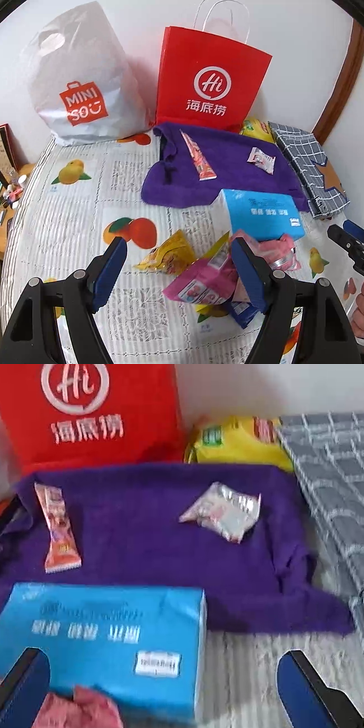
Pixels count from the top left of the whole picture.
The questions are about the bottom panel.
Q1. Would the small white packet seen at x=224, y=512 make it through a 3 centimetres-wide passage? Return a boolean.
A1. False

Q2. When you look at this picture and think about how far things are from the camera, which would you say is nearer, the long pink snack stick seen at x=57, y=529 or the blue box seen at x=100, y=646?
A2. The blue box.

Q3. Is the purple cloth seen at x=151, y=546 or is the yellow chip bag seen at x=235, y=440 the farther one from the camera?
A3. The yellow chip bag.

